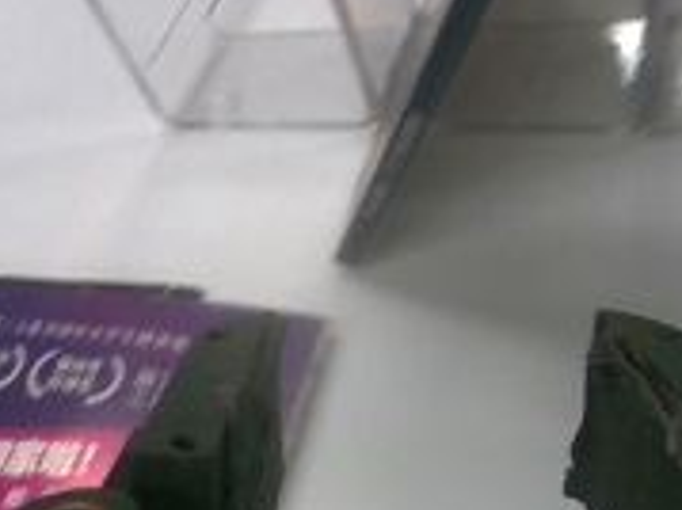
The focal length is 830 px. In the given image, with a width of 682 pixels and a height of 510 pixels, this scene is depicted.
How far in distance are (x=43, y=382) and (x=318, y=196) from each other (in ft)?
0.309

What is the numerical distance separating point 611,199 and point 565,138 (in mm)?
27

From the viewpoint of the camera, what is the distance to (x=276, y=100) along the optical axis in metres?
0.282

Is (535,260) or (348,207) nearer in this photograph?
(535,260)

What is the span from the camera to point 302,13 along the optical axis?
0.310 m

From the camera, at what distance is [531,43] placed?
0.260 m

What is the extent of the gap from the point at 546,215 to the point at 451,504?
8.4 cm

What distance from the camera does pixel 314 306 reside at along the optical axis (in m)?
0.226

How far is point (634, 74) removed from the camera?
0.239 meters

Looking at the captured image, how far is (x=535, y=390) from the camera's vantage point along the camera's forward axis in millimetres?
191

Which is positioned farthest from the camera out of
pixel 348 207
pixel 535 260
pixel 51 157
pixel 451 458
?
pixel 51 157

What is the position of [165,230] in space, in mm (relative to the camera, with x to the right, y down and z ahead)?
(-54, -7, 262)

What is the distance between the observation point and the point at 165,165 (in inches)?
11.06

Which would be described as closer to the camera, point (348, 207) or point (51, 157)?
point (348, 207)

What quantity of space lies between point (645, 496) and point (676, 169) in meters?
0.162

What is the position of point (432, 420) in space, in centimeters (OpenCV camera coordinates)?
(2.2, 3.9, 19.3)

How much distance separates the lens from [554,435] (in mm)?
182

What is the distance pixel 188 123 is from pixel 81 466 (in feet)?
0.439

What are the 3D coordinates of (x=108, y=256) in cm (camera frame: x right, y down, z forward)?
(-7.2, 0.1, 26.2)

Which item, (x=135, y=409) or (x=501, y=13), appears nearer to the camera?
(x=135, y=409)

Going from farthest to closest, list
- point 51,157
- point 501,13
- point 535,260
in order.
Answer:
point 51,157
point 501,13
point 535,260

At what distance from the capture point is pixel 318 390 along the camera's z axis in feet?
0.682

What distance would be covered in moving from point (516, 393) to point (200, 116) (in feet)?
0.507
